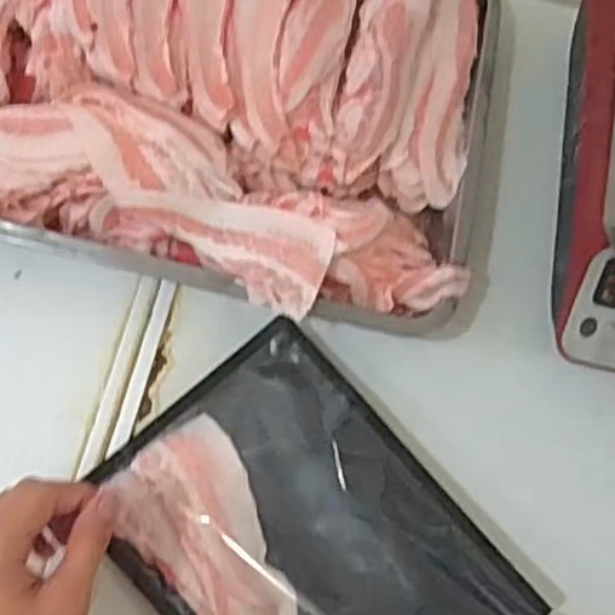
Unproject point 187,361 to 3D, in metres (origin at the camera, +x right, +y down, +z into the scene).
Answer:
(-0.088, 0.039, 0.568)

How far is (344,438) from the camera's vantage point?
543 millimetres

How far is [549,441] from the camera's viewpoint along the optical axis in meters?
0.58

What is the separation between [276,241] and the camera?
556mm

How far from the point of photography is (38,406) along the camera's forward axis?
1.788ft

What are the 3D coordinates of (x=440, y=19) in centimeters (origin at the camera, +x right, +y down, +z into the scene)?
(10.2, -22.7, 64.2)

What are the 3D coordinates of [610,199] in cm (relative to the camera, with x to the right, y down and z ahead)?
(19.8, -7.2, 55.6)

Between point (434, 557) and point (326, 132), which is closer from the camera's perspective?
point (434, 557)

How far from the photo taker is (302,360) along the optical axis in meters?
0.57

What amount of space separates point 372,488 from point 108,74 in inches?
13.41

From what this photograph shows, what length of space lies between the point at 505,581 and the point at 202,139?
0.35 metres

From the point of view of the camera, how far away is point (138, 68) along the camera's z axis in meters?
0.56

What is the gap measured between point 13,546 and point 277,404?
8.12 inches

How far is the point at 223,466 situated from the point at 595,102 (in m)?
0.38

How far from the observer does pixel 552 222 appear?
634 millimetres

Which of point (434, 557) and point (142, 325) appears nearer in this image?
point (434, 557)

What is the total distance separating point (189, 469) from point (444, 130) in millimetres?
317

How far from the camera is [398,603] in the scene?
1.620 ft

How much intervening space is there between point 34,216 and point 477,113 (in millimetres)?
347

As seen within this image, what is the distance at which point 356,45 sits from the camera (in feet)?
1.98
